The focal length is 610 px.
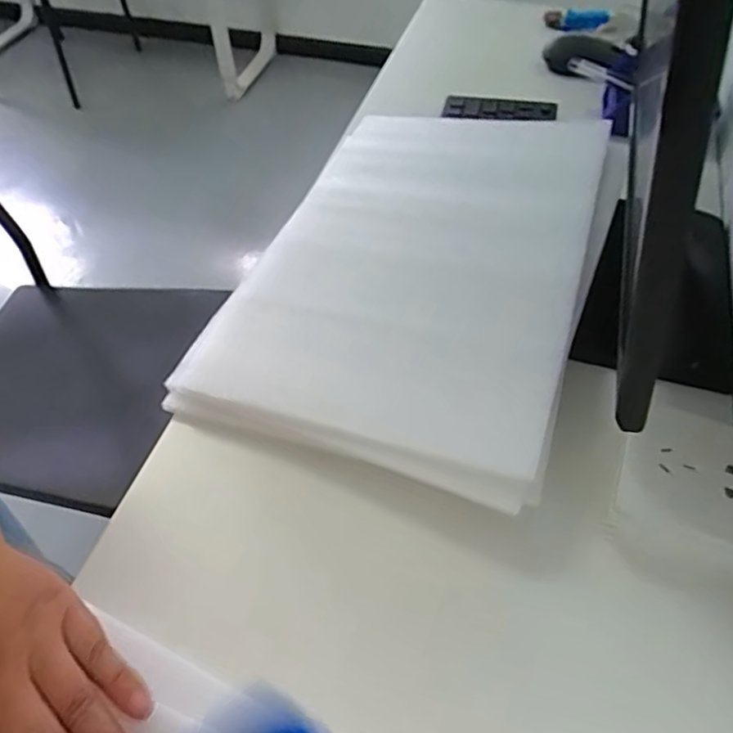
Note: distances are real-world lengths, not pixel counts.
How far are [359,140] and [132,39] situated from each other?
206.2 centimetres

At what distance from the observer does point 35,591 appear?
299 millimetres

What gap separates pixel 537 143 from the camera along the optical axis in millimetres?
527

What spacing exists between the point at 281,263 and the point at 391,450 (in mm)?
196

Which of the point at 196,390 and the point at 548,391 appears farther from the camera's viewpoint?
the point at 196,390

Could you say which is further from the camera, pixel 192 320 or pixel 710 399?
pixel 192 320

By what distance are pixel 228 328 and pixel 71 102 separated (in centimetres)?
220.1

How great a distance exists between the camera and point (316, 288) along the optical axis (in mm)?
475

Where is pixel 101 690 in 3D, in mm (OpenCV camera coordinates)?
(-120, 147, 278)

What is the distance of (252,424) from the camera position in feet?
1.438

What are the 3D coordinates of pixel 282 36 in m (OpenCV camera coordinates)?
(-0.300, -1.180, 2.192)

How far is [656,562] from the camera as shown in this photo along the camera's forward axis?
0.385 meters

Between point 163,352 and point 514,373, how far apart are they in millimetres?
647

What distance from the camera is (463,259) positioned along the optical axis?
0.473 meters

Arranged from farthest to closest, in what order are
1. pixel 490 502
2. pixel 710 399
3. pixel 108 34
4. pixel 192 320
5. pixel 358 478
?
1. pixel 108 34
2. pixel 192 320
3. pixel 710 399
4. pixel 358 478
5. pixel 490 502

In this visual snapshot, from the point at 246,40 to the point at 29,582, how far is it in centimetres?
219.6

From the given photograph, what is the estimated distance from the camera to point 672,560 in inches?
14.99

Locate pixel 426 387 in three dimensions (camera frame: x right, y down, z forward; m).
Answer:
(0.042, 0.015, 0.427)

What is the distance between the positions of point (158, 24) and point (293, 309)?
7.174 ft

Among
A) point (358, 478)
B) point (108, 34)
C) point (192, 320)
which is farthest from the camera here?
point (108, 34)

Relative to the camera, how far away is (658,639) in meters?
0.384

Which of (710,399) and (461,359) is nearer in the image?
(461,359)

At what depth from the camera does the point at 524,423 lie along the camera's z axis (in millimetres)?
397
